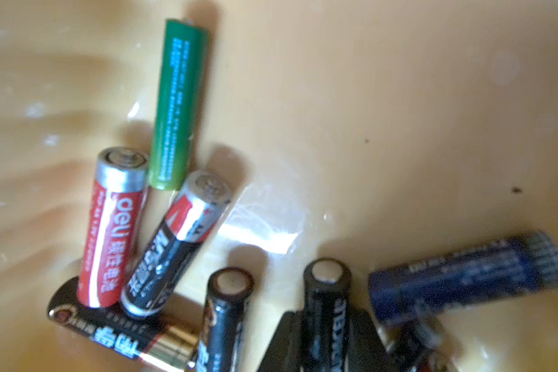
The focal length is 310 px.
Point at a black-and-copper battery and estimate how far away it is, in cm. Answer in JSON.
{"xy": [323, 334], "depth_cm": 8.2}
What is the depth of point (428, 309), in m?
0.082
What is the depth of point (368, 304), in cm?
9.3
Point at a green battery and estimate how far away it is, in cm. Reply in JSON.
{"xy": [178, 102], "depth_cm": 7.8}
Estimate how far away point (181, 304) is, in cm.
10.3
